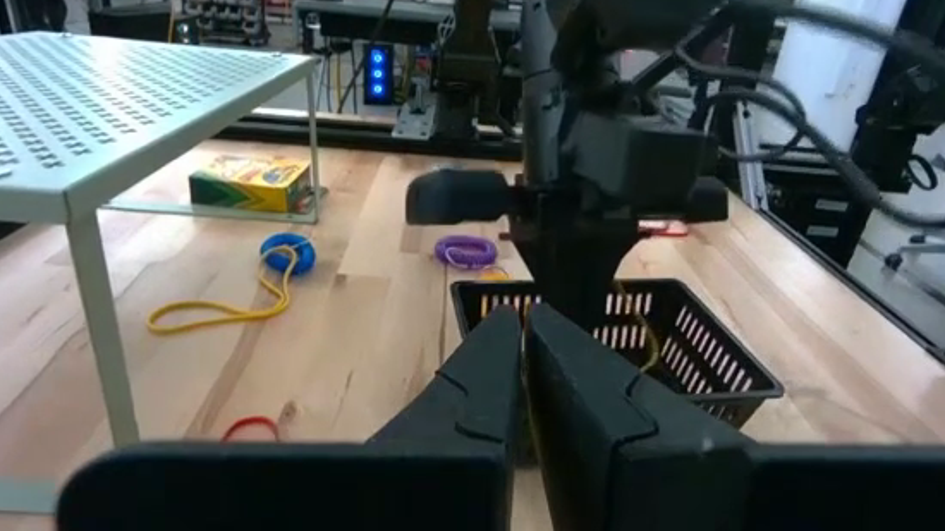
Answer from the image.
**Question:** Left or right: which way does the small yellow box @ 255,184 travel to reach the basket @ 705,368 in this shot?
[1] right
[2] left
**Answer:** 1

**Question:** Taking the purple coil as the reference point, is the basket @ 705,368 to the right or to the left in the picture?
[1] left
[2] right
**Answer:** 2

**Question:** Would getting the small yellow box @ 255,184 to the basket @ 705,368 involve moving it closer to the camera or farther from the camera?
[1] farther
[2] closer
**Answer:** 2

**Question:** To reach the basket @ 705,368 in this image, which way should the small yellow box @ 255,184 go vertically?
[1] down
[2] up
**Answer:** 1

